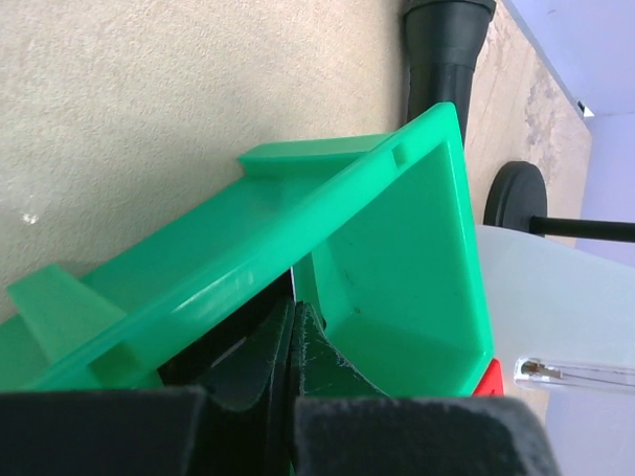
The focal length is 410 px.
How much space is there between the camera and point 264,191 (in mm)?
143

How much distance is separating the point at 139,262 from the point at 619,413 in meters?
0.623

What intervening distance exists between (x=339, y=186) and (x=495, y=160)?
0.293 meters

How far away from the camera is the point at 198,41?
15.5 cm

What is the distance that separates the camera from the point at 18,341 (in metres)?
0.105

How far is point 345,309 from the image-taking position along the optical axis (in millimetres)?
223

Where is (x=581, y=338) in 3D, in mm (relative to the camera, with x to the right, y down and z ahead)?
(146, 56, 223)

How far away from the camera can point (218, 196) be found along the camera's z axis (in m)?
0.163

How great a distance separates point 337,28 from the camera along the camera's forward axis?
0.669ft

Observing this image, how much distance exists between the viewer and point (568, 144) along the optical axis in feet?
1.610

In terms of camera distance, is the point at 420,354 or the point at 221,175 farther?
the point at 420,354

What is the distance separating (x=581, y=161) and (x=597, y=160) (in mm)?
56

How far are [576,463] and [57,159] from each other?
2.207 feet

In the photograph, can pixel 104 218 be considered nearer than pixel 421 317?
Yes

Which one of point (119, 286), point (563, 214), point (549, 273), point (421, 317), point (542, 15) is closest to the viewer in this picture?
point (119, 286)

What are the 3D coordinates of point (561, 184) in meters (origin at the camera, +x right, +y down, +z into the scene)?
(0.293, -0.064, 0.487)

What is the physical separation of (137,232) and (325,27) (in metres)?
0.132

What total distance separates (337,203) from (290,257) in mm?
20

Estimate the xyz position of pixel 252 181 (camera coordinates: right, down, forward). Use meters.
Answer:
(-0.025, -0.022, 0.160)

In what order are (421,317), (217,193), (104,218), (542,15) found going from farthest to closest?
1. (542,15)
2. (421,317)
3. (217,193)
4. (104,218)

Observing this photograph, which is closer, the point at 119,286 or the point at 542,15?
the point at 119,286

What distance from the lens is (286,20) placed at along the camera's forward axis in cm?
18.2

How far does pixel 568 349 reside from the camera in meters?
0.224
